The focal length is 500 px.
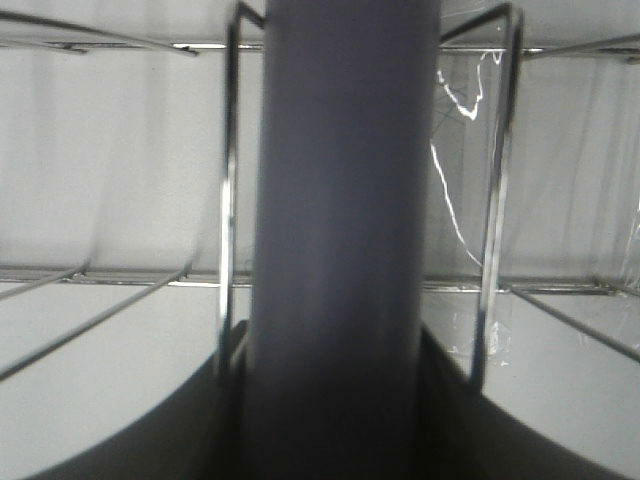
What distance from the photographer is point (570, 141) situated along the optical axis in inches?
6.98

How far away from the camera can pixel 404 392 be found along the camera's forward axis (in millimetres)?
89

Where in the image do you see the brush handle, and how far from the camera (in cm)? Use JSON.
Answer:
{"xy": [340, 250], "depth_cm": 8.5}

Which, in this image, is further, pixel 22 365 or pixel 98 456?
pixel 22 365

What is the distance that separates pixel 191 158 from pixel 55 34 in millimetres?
65

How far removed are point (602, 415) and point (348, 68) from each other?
0.578ft

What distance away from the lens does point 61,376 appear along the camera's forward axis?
0.198 metres

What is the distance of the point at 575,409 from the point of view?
19.0 cm

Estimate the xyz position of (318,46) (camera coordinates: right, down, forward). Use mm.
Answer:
(0, -29, 84)

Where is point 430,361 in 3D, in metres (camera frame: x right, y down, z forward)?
(0.022, 0.028, 0.100)

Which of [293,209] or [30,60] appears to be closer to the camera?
[293,209]

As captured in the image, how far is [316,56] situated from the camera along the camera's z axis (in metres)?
0.084

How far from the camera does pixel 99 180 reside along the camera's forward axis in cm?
18.8

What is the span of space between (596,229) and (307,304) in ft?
0.457

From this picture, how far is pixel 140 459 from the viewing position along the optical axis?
64 millimetres

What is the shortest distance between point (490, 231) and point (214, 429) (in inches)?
5.06

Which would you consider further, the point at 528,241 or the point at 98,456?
the point at 528,241

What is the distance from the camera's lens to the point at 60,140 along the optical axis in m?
0.186
